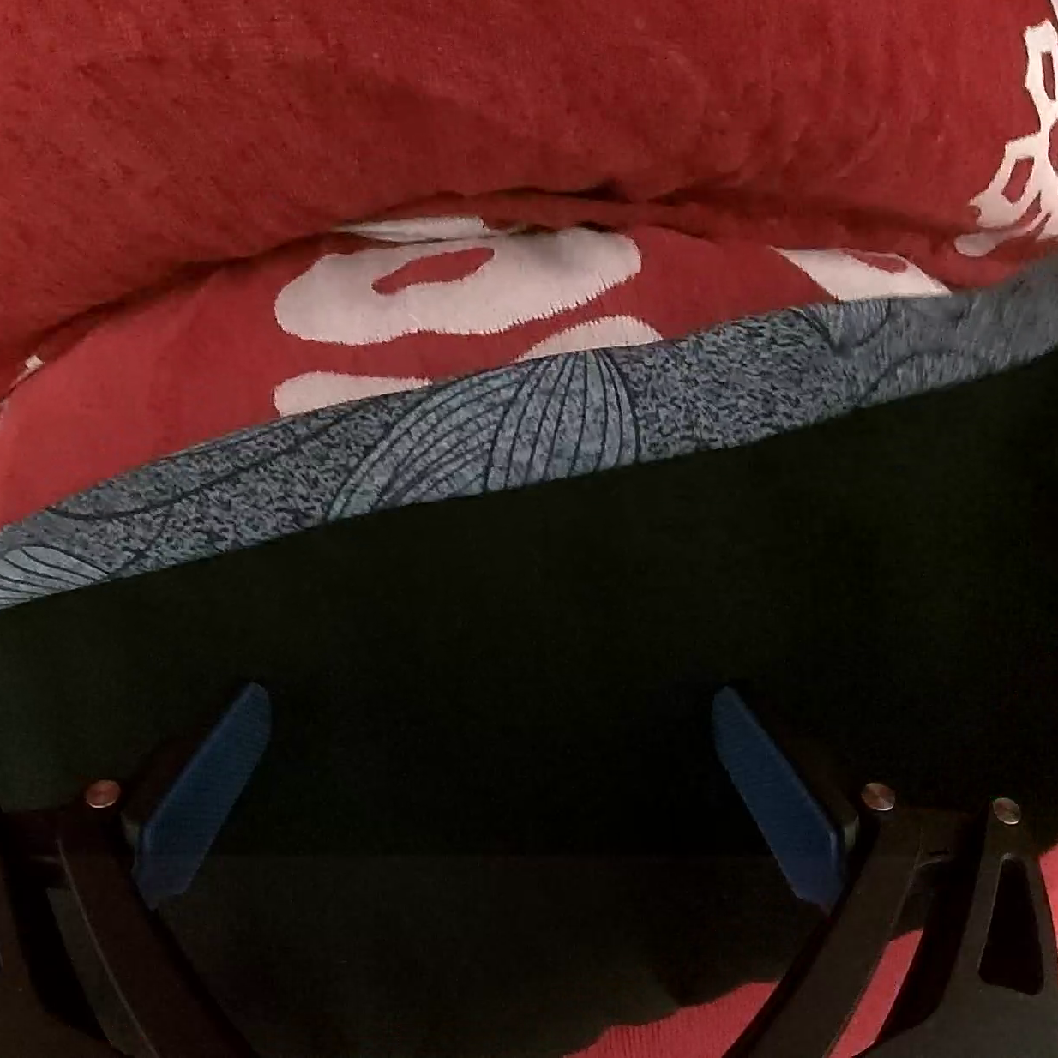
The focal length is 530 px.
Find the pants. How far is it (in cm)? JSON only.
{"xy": [569, 596], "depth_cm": 13.8}
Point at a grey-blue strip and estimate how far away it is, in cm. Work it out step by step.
Pixel: (569, 406)
Edges: (436, 383), (464, 497)
Size in pixels = √((464 − 436)² + (497 − 383)²) = 117 px
Real size ≈ 2.9 cm
Depth = focal length × real size / size in pixels = 530 × 2.9 / 117 = 13.1 cm
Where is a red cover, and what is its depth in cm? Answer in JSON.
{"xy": [395, 98], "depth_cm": 8.0}
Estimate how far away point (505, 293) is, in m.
0.126
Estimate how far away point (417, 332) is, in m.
0.126
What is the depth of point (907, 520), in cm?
13.6
